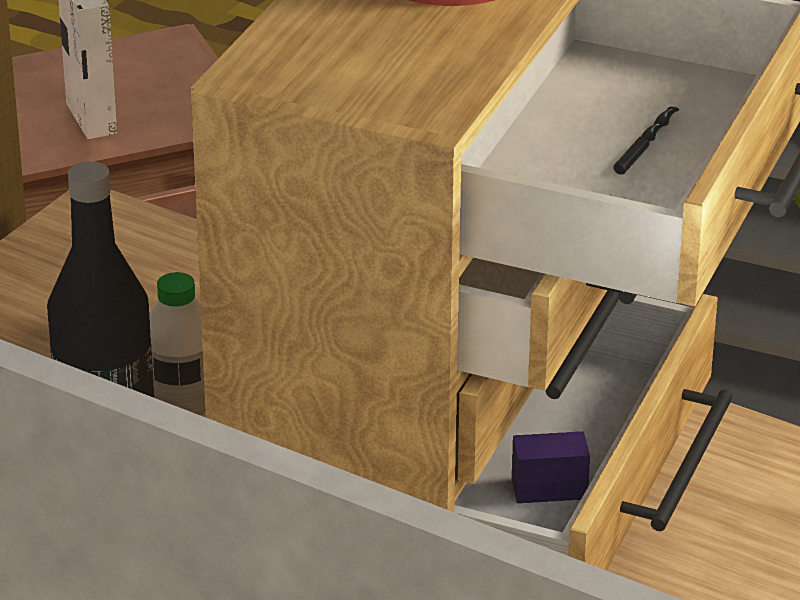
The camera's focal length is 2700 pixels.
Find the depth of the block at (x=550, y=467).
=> 6.4ft
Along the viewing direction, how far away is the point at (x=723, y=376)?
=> 12.1ft
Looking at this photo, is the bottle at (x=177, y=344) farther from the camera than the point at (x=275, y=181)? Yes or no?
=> Yes
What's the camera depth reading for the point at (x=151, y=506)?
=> 4.7ft
